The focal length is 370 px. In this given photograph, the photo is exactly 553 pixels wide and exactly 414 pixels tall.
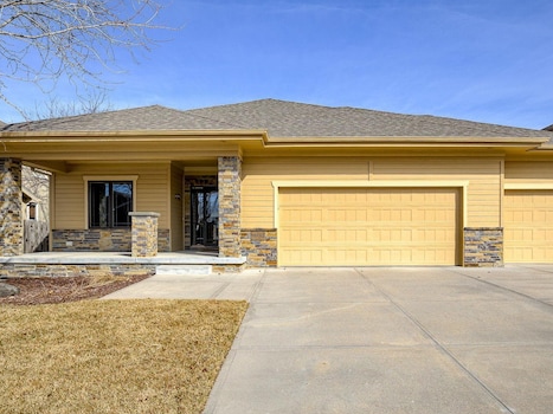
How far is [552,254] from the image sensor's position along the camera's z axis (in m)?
10.4

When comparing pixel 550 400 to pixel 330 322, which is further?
pixel 330 322

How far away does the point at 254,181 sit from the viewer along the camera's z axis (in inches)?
393

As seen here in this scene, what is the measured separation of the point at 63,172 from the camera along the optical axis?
37.4 ft

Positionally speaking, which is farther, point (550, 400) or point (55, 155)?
point (55, 155)

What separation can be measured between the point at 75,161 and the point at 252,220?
5518mm

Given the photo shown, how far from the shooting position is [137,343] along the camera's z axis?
423 centimetres

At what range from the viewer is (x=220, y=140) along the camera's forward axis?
869cm

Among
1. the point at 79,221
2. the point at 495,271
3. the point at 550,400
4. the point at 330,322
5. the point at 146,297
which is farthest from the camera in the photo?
the point at 79,221

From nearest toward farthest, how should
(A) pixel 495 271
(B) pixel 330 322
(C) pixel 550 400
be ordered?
(C) pixel 550 400 → (B) pixel 330 322 → (A) pixel 495 271

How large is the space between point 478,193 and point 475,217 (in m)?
0.65

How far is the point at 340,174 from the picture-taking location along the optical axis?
390 inches

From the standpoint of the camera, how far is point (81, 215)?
11.6 metres

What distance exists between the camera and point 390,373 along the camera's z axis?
3.48 m

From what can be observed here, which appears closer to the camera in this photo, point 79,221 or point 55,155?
point 55,155

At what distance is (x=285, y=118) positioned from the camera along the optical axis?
11.6 metres

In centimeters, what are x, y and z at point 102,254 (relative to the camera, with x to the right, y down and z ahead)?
(-466, 128, 1000)

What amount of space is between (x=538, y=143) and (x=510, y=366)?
302 inches

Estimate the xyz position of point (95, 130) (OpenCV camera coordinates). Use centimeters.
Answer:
(-424, -180, 874)

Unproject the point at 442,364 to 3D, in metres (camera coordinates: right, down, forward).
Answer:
(1.67, 1.59, 3.63)

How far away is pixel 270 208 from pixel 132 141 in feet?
12.5

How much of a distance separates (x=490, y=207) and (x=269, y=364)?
8654mm

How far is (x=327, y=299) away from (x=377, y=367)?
271 cm
